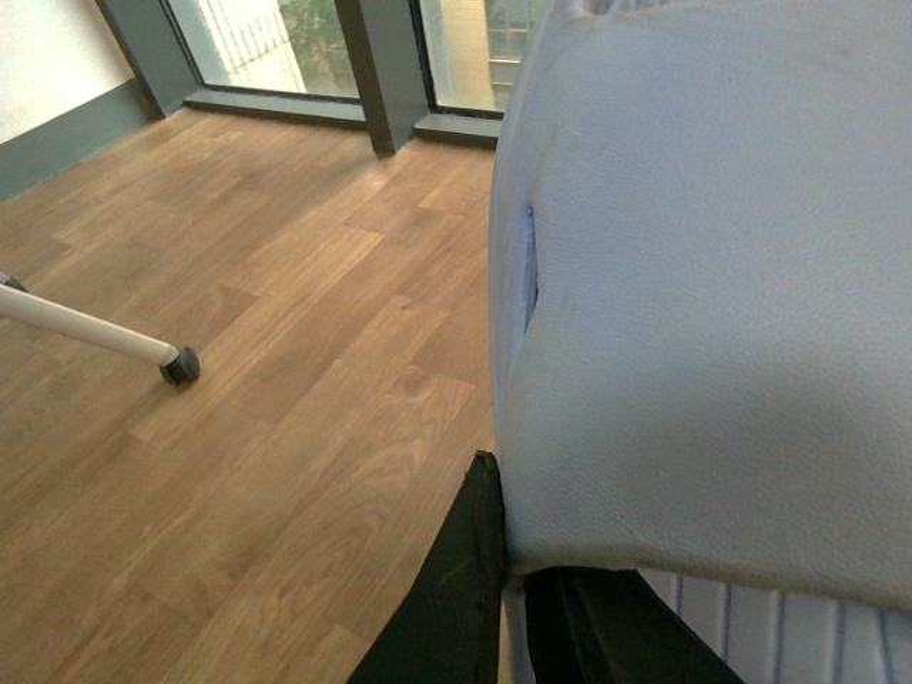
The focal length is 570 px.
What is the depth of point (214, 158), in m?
1.51
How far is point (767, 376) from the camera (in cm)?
6.3
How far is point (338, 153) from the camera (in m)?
1.42
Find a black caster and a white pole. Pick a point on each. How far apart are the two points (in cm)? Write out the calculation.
Black caster: pixel (181, 371), depth ~ 87.4 cm
White pole: pixel (23, 307), depth ~ 69.7 cm
Gap across the image ~ 14.1 cm
Depth gap = 87.4 - 69.7 = 17.7 cm
Total distance = sqrt(gap across the image**2 + depth gap**2) = sqrt(14.1**2 + 17.7**2) = 22.6 cm
